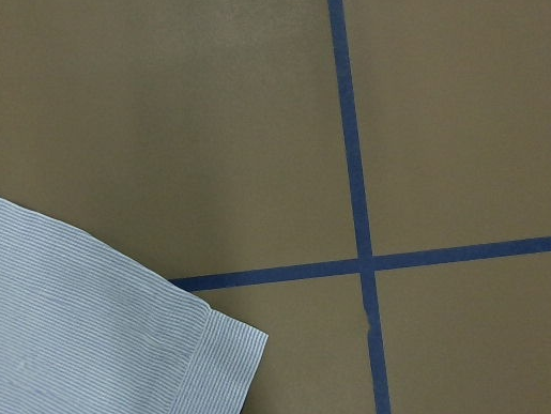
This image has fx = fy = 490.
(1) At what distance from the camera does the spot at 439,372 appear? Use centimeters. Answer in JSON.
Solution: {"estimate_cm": 34}
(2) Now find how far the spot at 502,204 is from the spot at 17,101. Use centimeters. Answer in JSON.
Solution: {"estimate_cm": 34}
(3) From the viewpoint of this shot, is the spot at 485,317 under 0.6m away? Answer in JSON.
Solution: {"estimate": true}
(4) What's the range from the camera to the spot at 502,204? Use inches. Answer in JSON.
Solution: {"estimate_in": 13}
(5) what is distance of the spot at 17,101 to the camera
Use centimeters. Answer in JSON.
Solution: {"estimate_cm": 34}
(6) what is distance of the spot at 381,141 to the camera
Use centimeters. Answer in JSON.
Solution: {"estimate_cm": 34}
